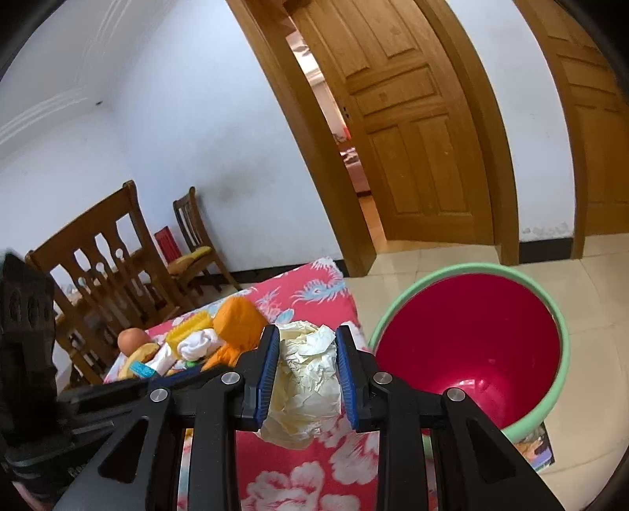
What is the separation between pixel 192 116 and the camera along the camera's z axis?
51.20 inches

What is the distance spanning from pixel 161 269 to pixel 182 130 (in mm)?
1340

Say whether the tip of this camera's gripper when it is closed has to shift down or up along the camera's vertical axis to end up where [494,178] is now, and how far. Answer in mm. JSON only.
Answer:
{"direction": "up", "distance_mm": 442}

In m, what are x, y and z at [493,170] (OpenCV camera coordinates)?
(0.822, -0.437, 0.779)

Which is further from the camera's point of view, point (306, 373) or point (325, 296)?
point (325, 296)

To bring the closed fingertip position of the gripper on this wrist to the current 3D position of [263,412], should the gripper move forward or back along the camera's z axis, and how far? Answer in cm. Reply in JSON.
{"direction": "back", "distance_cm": 5.7}

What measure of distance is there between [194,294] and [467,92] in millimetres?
2630

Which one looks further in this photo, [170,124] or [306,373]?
[170,124]

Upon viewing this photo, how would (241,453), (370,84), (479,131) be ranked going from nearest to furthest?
(241,453) < (479,131) < (370,84)

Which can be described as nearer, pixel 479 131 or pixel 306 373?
pixel 306 373

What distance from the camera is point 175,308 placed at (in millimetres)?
723

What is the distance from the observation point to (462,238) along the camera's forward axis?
48.29 inches

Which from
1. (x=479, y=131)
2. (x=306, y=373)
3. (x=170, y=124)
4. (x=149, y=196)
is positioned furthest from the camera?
(x=149, y=196)

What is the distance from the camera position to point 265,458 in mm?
162

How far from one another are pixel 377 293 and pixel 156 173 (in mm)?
2071

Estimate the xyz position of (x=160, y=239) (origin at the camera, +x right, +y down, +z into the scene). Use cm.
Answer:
(-149.7, -29.2, 211.2)

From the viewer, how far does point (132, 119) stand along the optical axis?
1.530m

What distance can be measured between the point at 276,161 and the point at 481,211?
116.4cm

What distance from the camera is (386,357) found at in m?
0.295

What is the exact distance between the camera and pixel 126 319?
0.573m

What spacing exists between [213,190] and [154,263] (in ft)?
3.648

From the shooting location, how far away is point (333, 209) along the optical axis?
125.6 cm

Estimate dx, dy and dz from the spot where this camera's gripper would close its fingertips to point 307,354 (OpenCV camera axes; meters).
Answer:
(-0.002, 0.003, -0.021)

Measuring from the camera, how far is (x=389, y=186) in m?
1.417

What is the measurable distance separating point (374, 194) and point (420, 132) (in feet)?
1.822

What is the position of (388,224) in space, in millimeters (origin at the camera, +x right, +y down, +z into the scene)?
(547, -306, 1586)

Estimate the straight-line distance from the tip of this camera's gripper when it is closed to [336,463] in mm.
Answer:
114
